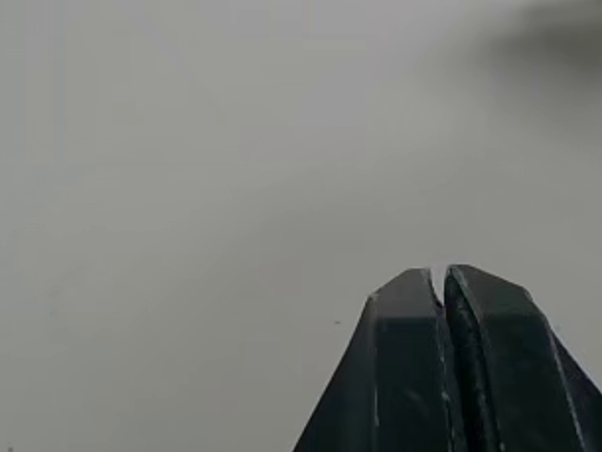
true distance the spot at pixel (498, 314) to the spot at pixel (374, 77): 9.8 inches
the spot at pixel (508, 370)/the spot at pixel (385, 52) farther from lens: The spot at pixel (385, 52)
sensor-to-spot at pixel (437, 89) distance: 12.1 inches
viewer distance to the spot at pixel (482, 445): 2.5 inches
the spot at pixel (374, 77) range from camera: 12.4 inches
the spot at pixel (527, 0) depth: 14.2 inches
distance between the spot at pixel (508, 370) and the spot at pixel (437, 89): 9.8 inches
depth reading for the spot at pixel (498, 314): 3.0 inches
